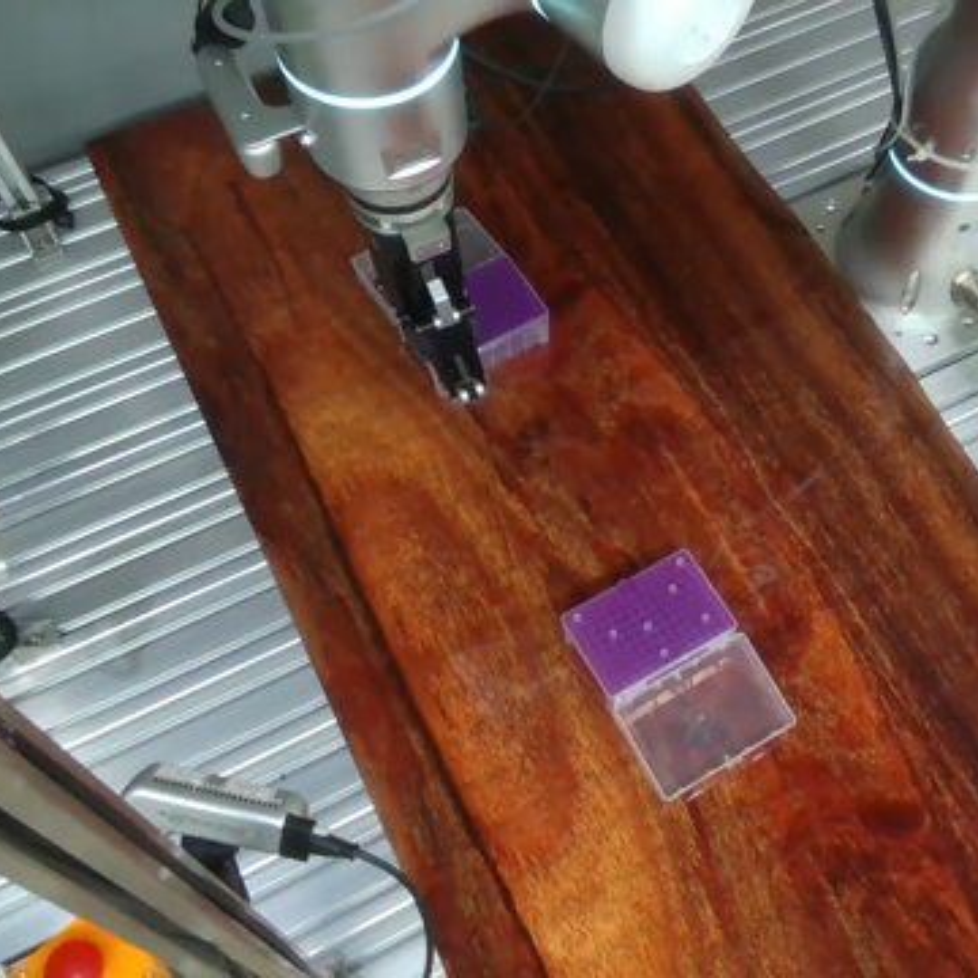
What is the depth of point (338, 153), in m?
0.715
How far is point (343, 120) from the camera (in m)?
0.697
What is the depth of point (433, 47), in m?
0.670
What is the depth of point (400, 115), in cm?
69.4
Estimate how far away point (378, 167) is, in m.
0.720
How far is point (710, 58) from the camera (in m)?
0.660
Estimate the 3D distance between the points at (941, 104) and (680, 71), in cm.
43.0
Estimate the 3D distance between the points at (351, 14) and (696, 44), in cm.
17.3
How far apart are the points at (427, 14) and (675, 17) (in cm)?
13.3
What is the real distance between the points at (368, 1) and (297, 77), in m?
0.077
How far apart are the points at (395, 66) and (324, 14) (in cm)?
4.9
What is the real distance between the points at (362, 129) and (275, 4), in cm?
8.4
